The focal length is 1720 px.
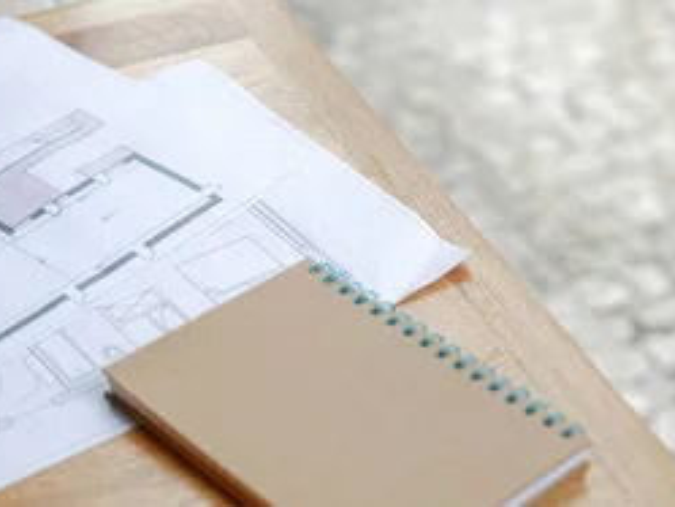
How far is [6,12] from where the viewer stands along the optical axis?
124 cm

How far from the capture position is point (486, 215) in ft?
5.83

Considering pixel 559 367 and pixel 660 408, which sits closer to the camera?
pixel 559 367

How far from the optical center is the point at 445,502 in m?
0.71

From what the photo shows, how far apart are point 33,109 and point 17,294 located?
17 centimetres

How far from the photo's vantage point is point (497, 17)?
2.08 metres

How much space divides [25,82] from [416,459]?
0.39 metres

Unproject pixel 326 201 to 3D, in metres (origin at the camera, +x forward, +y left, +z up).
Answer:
(0.91, 0.01, 0.03)

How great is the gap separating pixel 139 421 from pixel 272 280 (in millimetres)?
103

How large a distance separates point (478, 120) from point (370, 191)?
1.00m

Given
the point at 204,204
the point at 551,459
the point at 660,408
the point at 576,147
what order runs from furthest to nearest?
1. the point at 576,147
2. the point at 660,408
3. the point at 204,204
4. the point at 551,459

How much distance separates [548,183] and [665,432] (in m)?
0.36

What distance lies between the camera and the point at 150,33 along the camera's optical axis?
3.49ft

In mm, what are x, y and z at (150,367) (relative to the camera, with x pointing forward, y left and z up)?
(785, 86, -52)

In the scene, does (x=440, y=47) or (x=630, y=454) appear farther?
(x=440, y=47)

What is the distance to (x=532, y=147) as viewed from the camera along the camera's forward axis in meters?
1.87

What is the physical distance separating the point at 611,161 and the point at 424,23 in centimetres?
33

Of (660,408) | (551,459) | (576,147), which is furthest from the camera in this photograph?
(576,147)

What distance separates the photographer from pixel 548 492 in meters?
0.76

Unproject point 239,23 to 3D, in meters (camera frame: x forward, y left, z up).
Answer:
(1.07, 0.06, 0.14)

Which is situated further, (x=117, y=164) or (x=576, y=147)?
(x=576, y=147)

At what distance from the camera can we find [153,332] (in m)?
0.82

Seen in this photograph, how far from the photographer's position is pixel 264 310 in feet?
2.68
